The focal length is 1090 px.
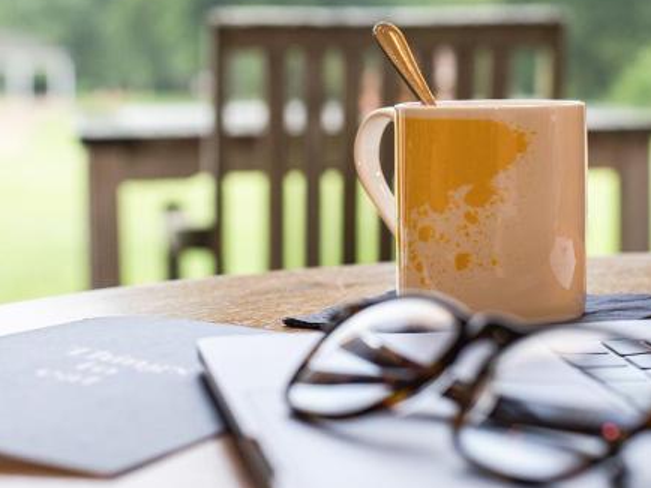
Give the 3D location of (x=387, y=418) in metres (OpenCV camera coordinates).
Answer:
(0.02, 0.06, 0.38)

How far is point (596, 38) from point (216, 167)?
23.1 feet

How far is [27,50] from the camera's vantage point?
7.52m

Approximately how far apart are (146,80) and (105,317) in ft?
25.2

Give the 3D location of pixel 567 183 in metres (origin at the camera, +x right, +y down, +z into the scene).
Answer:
(0.12, -0.03, 0.55)

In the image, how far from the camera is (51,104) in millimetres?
7719

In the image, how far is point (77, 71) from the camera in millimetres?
7472

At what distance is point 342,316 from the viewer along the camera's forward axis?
40 cm

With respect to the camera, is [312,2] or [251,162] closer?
[251,162]

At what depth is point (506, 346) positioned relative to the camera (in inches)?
13.5

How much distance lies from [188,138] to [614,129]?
0.77 metres

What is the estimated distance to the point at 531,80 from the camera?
7.80 m

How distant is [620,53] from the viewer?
313 inches

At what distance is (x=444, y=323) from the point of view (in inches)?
14.4

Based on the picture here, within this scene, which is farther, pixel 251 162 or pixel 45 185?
pixel 45 185

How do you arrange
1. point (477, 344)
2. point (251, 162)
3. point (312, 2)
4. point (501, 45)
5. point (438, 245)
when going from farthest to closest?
point (312, 2) → point (251, 162) → point (501, 45) → point (438, 245) → point (477, 344)

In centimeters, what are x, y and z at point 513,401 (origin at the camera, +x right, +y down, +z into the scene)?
(6, 5, 37)

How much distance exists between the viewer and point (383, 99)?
139 centimetres

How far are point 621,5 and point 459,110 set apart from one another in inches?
313

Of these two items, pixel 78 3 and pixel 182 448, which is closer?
pixel 182 448

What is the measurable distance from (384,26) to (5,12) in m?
7.28

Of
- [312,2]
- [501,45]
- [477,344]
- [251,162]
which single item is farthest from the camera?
[312,2]

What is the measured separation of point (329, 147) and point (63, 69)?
6198 millimetres
